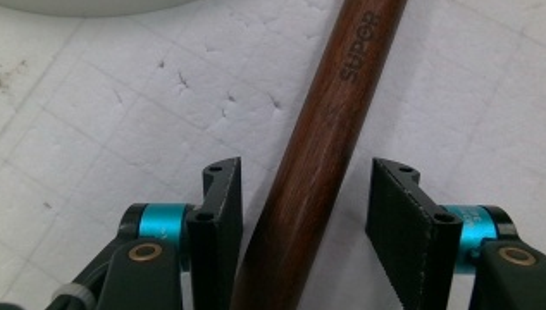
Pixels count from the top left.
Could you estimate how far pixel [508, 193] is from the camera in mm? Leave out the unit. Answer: 111
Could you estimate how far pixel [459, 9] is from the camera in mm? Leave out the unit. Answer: 124
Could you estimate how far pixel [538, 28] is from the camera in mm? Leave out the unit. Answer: 123
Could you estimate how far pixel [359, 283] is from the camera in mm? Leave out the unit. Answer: 106
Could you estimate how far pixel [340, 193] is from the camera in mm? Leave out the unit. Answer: 111
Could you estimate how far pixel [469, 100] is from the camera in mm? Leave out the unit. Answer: 118
